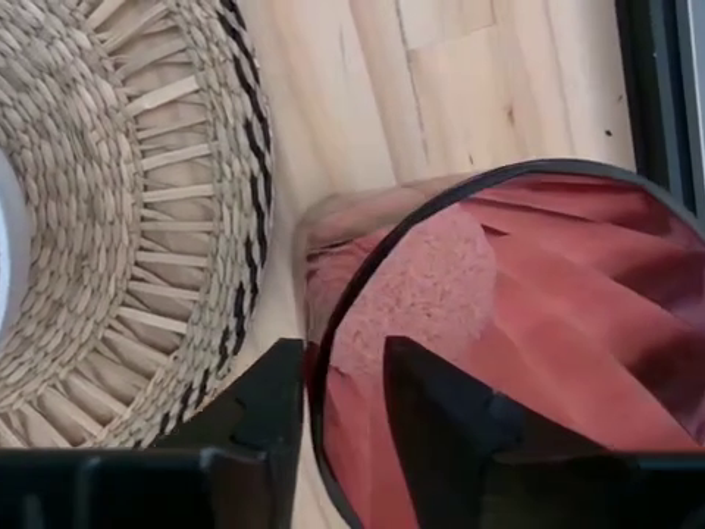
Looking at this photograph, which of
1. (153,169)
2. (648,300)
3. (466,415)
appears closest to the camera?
(466,415)

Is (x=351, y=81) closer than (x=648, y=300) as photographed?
No

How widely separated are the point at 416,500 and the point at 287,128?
0.594ft

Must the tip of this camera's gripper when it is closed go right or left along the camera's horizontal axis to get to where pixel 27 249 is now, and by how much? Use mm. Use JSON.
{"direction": "left", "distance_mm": 123}

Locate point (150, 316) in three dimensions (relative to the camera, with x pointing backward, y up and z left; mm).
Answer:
(-221, -25, 98)

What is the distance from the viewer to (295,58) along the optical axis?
22.2cm

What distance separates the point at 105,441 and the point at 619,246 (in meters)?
0.234

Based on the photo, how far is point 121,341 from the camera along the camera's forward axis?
22.1cm

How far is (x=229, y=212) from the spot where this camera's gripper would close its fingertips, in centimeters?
13.3

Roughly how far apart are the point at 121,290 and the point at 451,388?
18.6 centimetres

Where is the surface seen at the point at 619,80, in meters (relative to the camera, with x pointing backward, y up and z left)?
(-0.266, 0.098, -0.140)

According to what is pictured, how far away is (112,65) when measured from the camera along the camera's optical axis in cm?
19.9

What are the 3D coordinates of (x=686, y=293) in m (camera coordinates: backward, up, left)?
(-0.117, -0.007, -0.077)

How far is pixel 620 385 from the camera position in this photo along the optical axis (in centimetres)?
12.8

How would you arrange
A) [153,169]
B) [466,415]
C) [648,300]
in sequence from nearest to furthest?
[466,415] → [648,300] → [153,169]

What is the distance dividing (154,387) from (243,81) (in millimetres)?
153

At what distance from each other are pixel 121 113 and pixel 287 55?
0.265 feet

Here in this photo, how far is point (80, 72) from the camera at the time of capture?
196 millimetres

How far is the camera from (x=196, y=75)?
0.681ft

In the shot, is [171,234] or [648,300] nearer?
[648,300]

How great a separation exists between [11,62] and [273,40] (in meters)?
0.114

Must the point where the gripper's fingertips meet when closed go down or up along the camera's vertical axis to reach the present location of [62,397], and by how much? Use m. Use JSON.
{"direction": "down", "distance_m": 0.046}

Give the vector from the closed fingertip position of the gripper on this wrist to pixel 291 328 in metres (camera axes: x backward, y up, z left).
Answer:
(-0.136, -0.014, 0.031)

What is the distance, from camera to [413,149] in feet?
0.803

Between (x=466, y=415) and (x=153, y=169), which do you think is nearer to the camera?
(x=466, y=415)

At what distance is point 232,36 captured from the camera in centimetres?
20.6

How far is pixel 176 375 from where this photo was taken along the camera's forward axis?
0.750 ft
